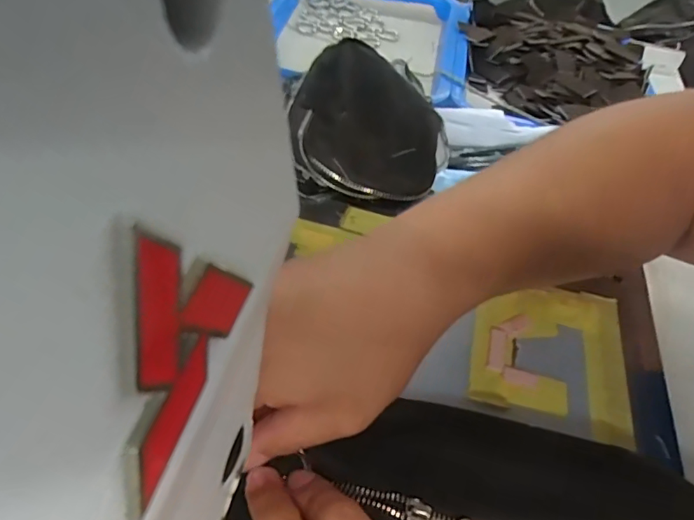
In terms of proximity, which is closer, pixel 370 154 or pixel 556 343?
pixel 556 343

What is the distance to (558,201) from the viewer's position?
264 mm

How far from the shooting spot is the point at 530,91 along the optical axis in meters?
0.551

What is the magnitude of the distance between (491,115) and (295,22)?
11.56 inches

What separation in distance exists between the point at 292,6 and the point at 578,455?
1.976 feet

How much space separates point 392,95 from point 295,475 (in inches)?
11.38

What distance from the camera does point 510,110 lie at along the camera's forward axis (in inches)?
19.42

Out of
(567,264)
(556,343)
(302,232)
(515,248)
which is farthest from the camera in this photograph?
(302,232)

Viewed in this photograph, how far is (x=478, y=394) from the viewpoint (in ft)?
0.976

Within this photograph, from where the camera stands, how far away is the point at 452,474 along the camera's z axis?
0.844ft

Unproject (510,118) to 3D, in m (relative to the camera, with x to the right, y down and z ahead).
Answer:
(0.157, -0.136, 0.485)

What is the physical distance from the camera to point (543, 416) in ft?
0.955

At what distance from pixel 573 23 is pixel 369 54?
0.343 m

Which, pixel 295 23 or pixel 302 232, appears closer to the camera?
pixel 302 232

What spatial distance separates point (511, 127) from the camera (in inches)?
18.48

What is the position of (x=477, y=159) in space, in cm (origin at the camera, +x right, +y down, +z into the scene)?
(11.5, -8.9, 44.7)

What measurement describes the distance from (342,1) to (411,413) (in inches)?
22.78

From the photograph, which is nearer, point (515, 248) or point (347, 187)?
point (515, 248)

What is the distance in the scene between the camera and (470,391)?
0.979 feet

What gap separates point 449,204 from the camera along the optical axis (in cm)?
25.1

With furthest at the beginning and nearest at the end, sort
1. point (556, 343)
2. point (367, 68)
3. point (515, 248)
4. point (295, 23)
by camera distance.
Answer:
point (295, 23)
point (367, 68)
point (556, 343)
point (515, 248)

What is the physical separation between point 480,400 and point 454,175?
0.209 metres

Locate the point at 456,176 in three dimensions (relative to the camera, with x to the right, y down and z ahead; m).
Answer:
(0.095, -0.072, 0.436)
